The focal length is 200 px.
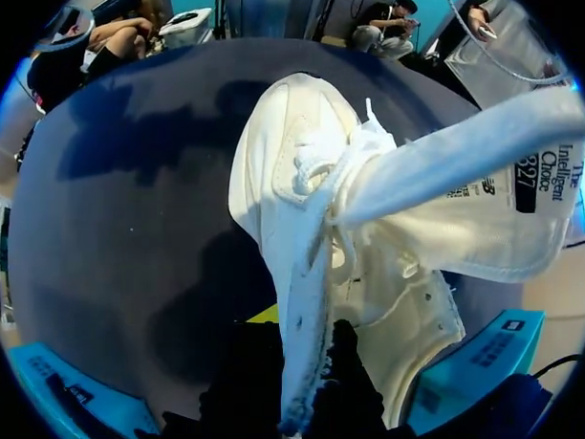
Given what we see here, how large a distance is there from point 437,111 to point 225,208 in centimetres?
47.8

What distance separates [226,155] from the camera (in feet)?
0.74

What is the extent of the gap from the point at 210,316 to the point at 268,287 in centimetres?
7.1

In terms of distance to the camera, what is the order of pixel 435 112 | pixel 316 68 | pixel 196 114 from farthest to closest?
pixel 435 112 → pixel 316 68 → pixel 196 114

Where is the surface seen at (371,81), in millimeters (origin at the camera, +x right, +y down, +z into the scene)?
(150, -263, 299)

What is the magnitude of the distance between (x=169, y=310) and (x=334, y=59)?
0.48 meters

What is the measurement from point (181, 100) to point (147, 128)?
65 mm

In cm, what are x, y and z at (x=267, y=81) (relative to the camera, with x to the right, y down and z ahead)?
(-3.9, -21.4, 26.0)

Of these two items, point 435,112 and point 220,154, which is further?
point 435,112

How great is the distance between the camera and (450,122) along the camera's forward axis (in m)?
0.32

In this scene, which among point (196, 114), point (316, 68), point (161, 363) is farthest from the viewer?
point (316, 68)

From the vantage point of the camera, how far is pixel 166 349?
0.16 metres

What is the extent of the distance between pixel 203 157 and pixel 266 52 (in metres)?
0.25

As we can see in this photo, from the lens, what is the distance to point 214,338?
0.18 m

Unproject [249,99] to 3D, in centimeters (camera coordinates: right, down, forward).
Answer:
(-6.2, -17.0, 24.7)

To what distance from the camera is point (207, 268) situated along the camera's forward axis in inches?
7.66

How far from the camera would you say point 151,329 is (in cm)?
16.6

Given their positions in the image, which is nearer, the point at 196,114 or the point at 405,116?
the point at 196,114

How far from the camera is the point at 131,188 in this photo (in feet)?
0.65

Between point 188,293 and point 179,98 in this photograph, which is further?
point 179,98

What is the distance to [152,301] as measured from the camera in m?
0.17

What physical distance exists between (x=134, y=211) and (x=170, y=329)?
0.479 feet

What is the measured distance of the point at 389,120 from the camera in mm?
279
